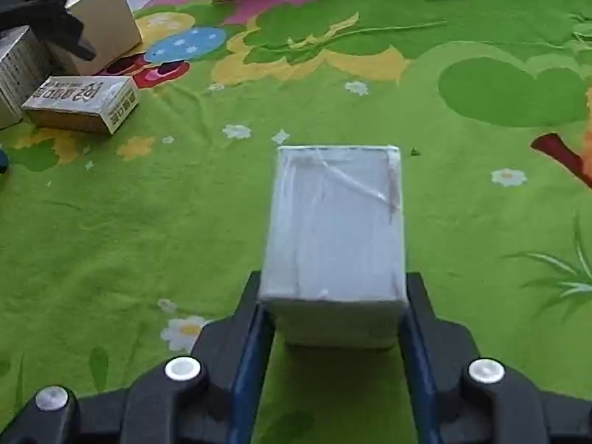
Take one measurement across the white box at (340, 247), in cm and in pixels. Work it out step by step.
Real span ≈ 3.0 cm
Opposite edges: (266, 247), (403, 247)
Apparent span = 403 − 266 = 137 px
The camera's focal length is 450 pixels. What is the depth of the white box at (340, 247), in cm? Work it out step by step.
Distance from the camera = focal length × real span / apparent span = 450 × 3.0 / 137 = 9.9 cm
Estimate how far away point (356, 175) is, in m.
0.109
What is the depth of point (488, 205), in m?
0.151
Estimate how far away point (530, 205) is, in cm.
14.7
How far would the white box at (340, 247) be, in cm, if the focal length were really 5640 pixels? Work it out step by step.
Distance from the camera = focal length × real span / apparent span = 5640 × 3.0 / 137 = 123.5 cm
